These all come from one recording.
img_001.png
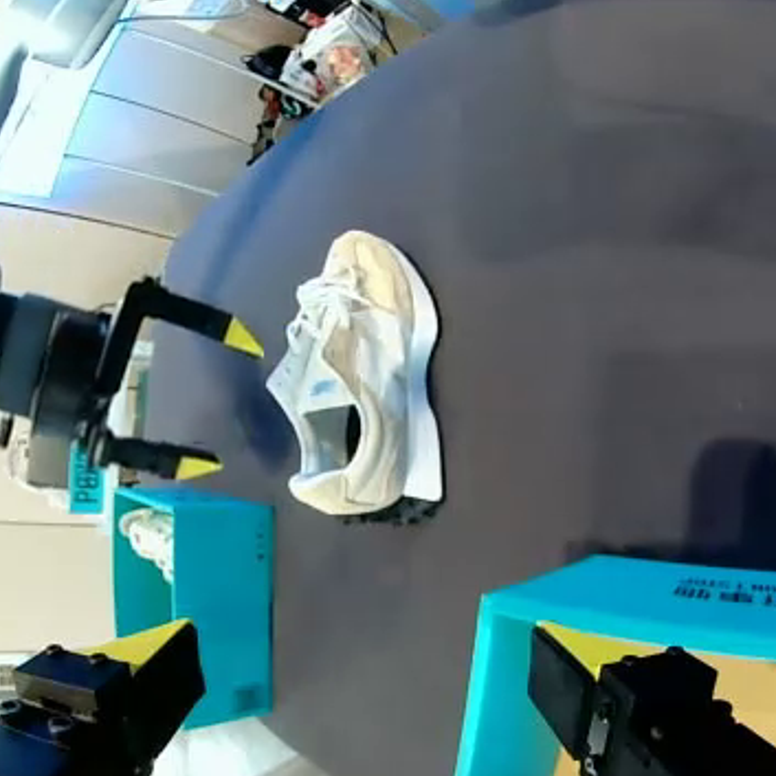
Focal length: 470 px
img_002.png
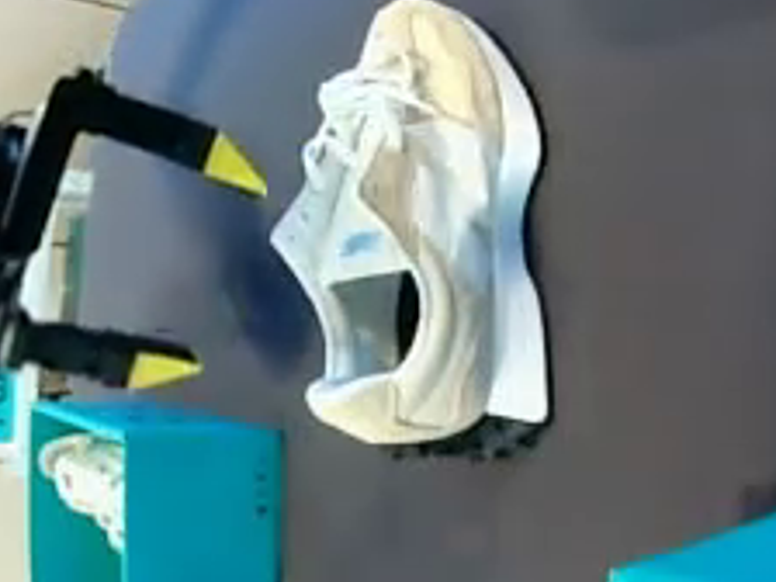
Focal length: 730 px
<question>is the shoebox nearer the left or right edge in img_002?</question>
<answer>left</answer>
